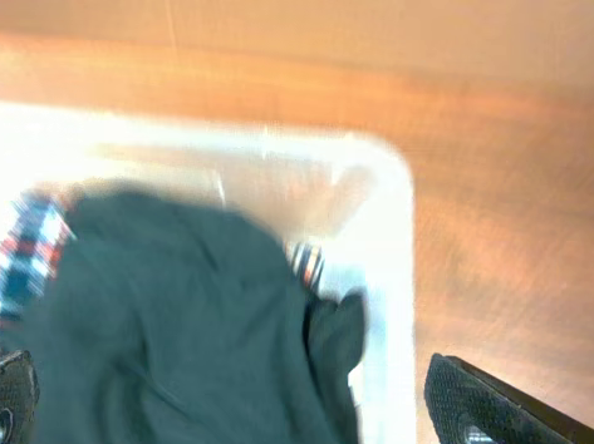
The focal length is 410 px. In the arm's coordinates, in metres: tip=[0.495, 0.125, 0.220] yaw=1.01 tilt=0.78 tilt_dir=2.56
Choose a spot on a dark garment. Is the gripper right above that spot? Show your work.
Dark garment: at (196, 356)
Spot straight below the gripper: (237, 373)
Gap right in the image ~ -0.023 m
Gap up in the image ~ 0.009 m
Image right, in the arm's axes = (cos(yaw), sin(yaw)) = (cos(1.01), sin(1.01)) = (0.532, 0.847)
Image up, in the arm's axes = (-sin(yaw), cos(yaw)) = (-0.847, 0.532)
Move = gap right * image right + gap up * image up = -0.023 * (0.532, 0.847) + 0.009 * (-0.847, 0.532) = (-0.020, -0.015) m
Goal = tip + move = (0.495, 0.125) + (-0.020, -0.015) = (0.475, 0.110) m
Distance to move = sqrt((-0.020)**2 + (-0.015)**2) = 0.025 m
Lined up (within 0.02 m)? 0.025 >= 0.02, so no
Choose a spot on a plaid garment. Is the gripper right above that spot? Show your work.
Plaid garment: at (25, 261)
Spot straight below the gripper: (237, 373)
Gap right in the image ~ -0.141 m
Gap up in the image ~ 0.068 m
Image right, in the arm's axes = (cos(yaw), sin(yaw)) = (cos(1.01), sin(1.01)) = (0.532, 0.847)
Image up, in the arm's axes = (-sin(yaw), cos(yaw)) = (-0.847, 0.532)
Move = gap right * image right + gap up * image up = -0.141 * (0.532, 0.847) + 0.068 * (-0.847, 0.532) = (-0.133, -0.083) m
Goal = tip + move = (0.495, 0.125) + (-0.133, -0.083) = (0.362, 0.042) m
Distance to move = sqrt((-0.133)**2 + (-0.083)**2) = 0.157 m
Lined up (within 0.02 m)? 0.157 >= 0.02, so no
